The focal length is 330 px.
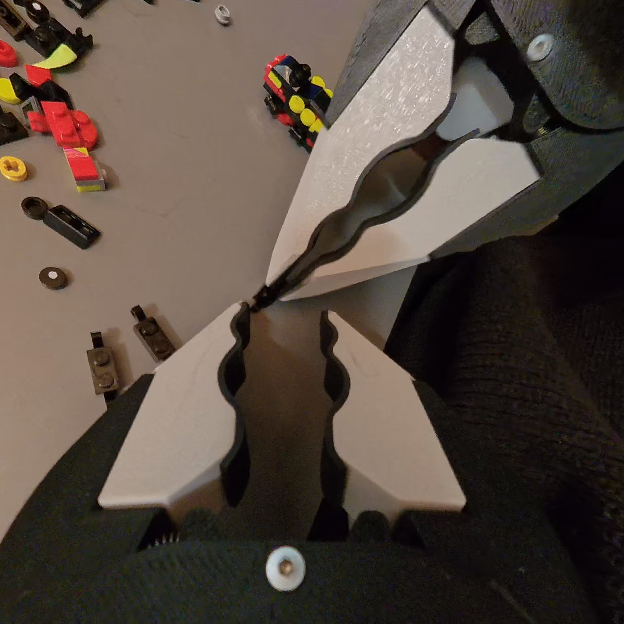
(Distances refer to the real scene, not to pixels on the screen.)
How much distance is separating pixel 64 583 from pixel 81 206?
0.13 metres

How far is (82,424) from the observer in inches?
4.28

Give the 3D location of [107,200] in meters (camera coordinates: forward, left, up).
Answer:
(0.135, 0.084, 0.044)

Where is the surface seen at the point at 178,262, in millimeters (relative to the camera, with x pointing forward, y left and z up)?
(144, 59, 21)

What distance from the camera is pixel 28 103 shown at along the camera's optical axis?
4.91 inches

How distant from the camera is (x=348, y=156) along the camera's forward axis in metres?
0.12

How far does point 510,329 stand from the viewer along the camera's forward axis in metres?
0.17

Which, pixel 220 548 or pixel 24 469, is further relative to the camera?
pixel 24 469

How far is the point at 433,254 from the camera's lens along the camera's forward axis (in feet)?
0.42

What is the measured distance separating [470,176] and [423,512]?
0.11m

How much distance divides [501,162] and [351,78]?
0.06 m

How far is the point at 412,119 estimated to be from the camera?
4.59 inches

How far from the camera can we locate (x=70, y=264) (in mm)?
121

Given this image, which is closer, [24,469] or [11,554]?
[11,554]

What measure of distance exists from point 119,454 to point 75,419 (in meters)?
0.06

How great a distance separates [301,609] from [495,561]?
1.32 inches

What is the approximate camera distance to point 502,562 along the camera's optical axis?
5.3cm

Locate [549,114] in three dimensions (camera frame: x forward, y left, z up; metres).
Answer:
(0.113, -0.072, 0.059)

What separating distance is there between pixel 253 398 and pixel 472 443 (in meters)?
0.10

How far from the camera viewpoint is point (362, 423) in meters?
0.08
